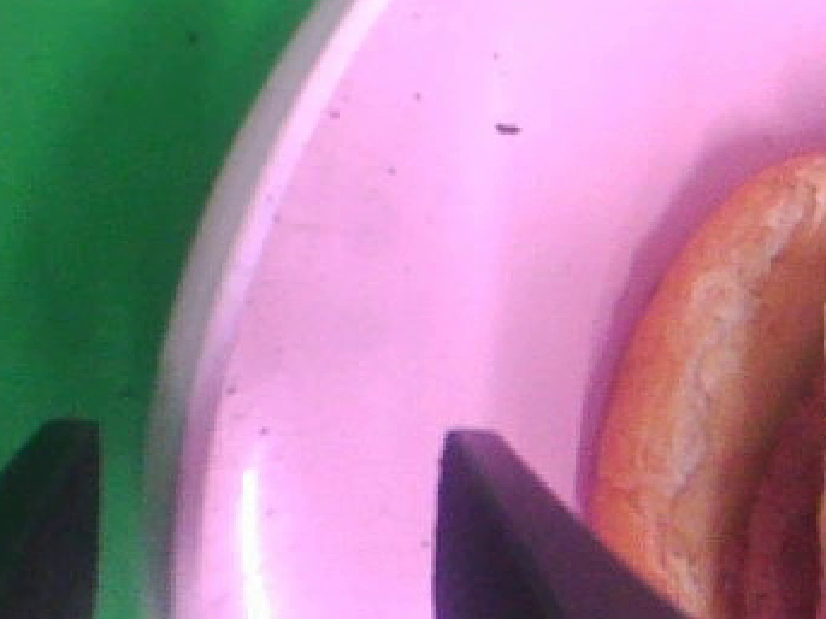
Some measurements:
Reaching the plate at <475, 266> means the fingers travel 26 mm right, 7 mm up and 43 mm forward.
